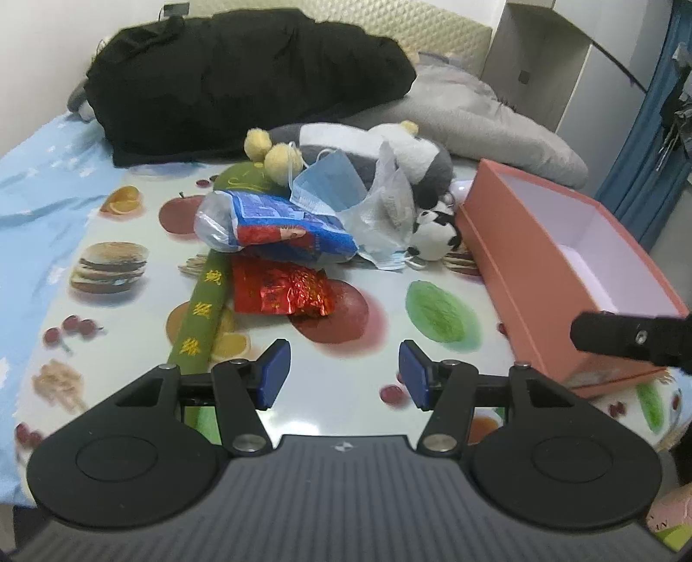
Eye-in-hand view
What is the depth value of the white cabinet at pixel (x=540, y=65) in m? Answer in JSON.
=> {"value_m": 1.557}
Figure out whether the blue snack pack at pixel (x=277, y=225) or point (x=529, y=286) is nearer the camera. Answer in JSON.
=> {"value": "blue snack pack at pixel (x=277, y=225)"}
In this picture, how far from the camera is the long green pouch at pixel (x=200, y=322) in m? Answer in JSON.
=> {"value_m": 0.241}
